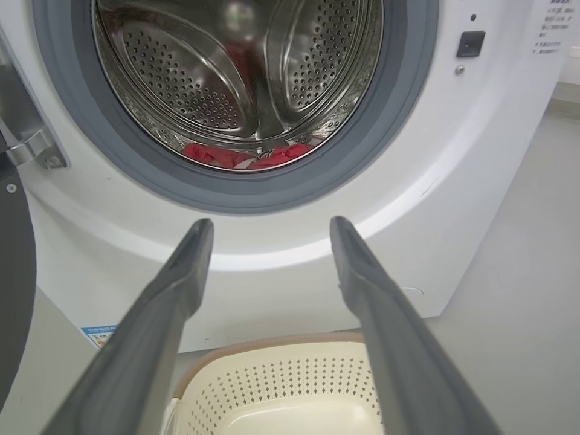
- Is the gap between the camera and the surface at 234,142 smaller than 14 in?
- No
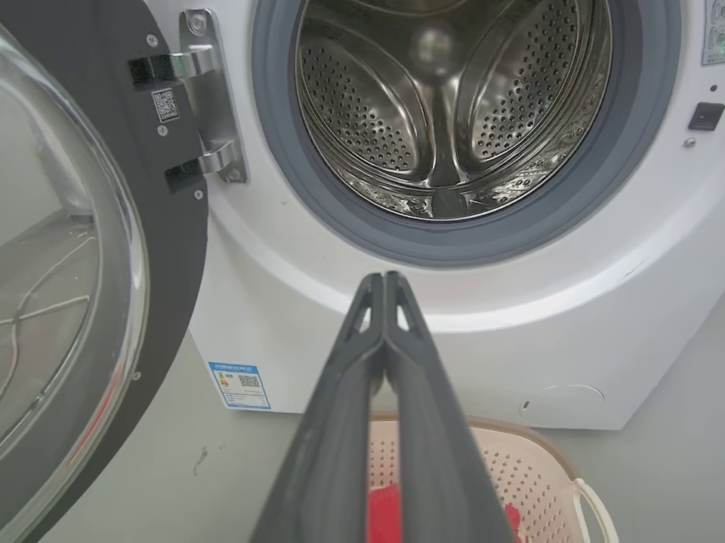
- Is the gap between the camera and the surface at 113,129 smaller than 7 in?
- No
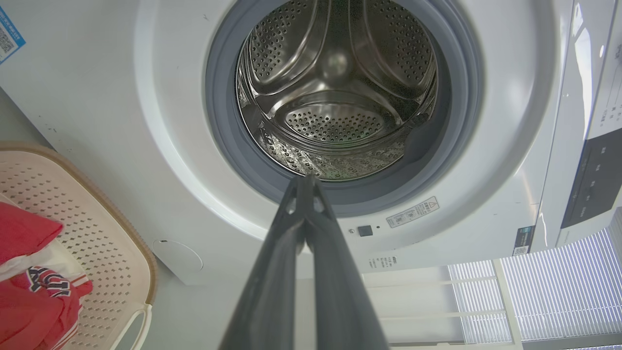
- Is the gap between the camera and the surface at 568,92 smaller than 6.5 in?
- No
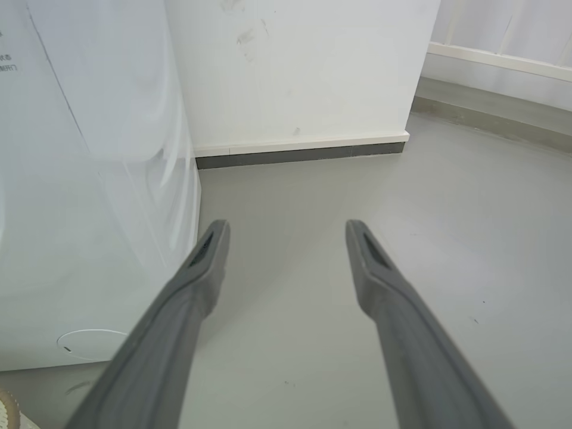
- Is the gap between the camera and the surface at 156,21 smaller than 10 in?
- No
